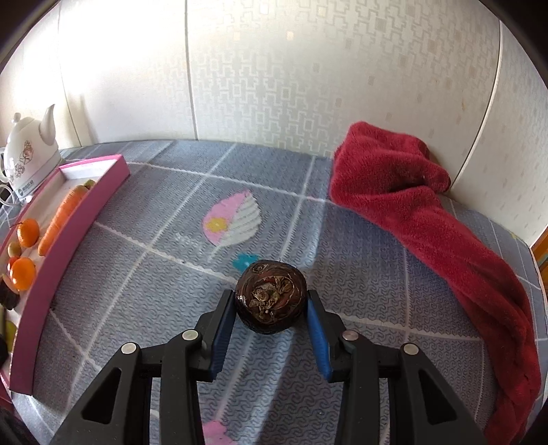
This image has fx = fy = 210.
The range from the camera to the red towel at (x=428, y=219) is thirteen centimetres.
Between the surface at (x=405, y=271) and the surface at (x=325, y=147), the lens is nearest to the surface at (x=405, y=271).
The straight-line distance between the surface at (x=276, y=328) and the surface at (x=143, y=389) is seven centimetres.
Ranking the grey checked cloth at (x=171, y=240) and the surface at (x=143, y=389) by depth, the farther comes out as the grey checked cloth at (x=171, y=240).
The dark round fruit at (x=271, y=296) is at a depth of eleven centimetres.
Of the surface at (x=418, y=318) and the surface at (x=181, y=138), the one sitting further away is the surface at (x=181, y=138).
